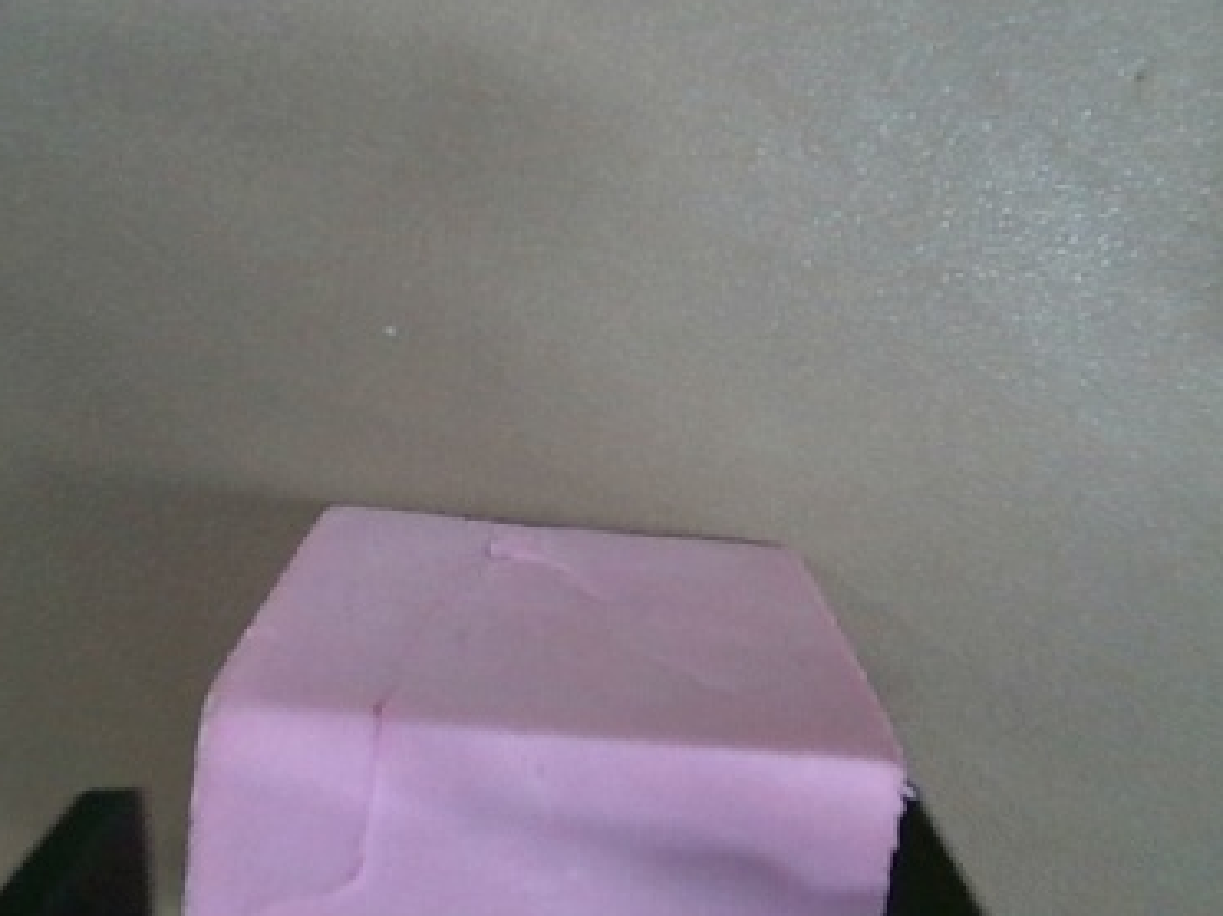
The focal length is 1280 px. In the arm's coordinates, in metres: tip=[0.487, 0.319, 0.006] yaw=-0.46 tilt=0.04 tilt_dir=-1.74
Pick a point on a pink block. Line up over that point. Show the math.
Pink block: pixel (535, 851)
Going straight down, the gripper lands at: (500, 808)
Offset right in the picture ~ 0.006 m
Offset up in the picture ~ 0.024 m, ignoring height (the point only appears below the landing spot because of the viewpoint)
Picture right, in the arm's axes = (cos(yaw), sin(yaw)) = (cos(-0.46), sin(-0.46)) = (0.896, -0.444)
Picture up, in the arm's axes = (-sin(yaw), cos(yaw)) = (0.444, 0.896)
Move = offset right * picture right + offset up * picture up = 0.006 * (0.896, -0.444) + 0.024 * (0.444, 0.896) = (0.016, 0.019) m
New position = tip + move = (0.487, 0.319) + (0.016, 0.019) = (0.503, 0.338) m
Distance to move = sqrt(0.016**2 + 0.019**2) = 0.025 m
Lined up before the move (within 0.02 m)? 0.025 >= 0.02, so no
